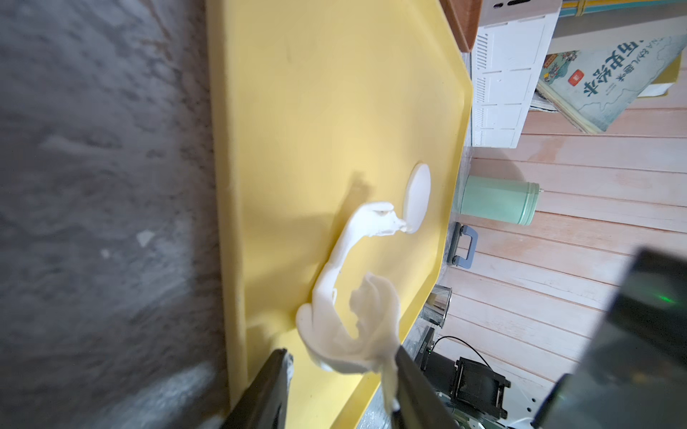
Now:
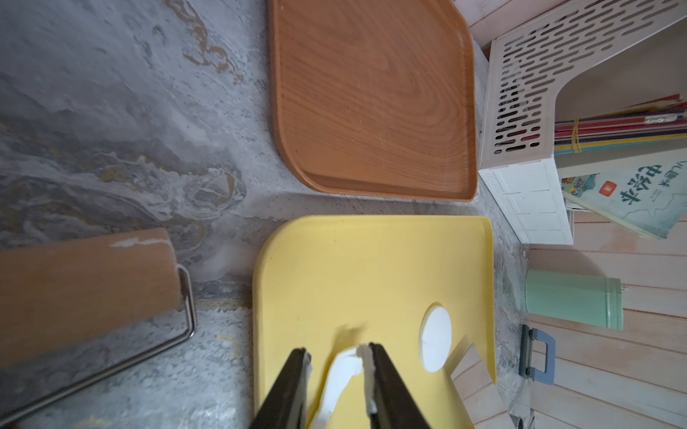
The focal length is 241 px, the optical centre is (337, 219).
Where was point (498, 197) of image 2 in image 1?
[475, 78]
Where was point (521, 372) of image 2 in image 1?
[448, 260]
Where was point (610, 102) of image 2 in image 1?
out of view
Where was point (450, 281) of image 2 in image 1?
[434, 144]
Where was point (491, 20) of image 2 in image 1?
out of view
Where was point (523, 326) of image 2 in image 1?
[456, 223]
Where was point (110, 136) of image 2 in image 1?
out of view
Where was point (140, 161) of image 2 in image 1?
out of view
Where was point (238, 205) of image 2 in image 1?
out of view
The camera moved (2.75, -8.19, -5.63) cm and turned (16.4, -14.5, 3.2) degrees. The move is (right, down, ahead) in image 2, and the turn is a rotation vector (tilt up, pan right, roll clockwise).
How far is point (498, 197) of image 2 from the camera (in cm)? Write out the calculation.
Match in image 1: (475, 78)
Lens distortion: small, but non-square pixels can throw off triangulation
Depth: about 42.3 cm
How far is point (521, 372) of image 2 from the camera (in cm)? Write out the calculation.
Match in image 1: (448, 260)
Lens distortion: small, but non-square pixels can throw off triangulation
Depth: about 53.5 cm
